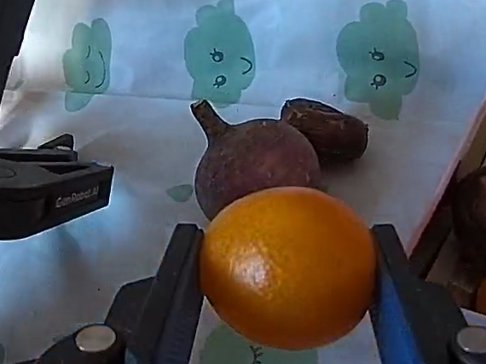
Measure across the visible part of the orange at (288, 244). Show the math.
True span: about 3.4 cm
Edge pixels: (288, 187), (288, 349)
Span in pixels = 349 - 187 = 162 px
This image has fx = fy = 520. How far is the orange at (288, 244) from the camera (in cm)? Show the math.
Depth = focal length * true span / span in pixels = 520 * 3.4 / 162 = 10.9 cm
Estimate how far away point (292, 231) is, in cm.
10.2
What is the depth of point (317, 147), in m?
0.225
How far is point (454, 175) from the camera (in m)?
0.162
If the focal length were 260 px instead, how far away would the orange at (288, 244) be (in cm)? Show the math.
Depth = focal length * true span / span in pixels = 260 * 3.4 / 162 = 5.5 cm
